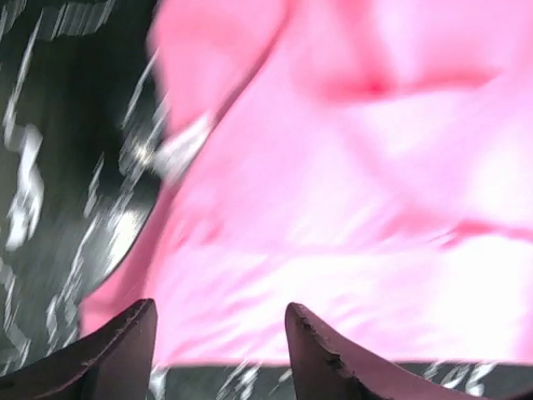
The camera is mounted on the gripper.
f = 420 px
How far would the fingers have to move in a straight line to touch the pink cloth at (381, 184)? In mm, please. 176 millimeters.
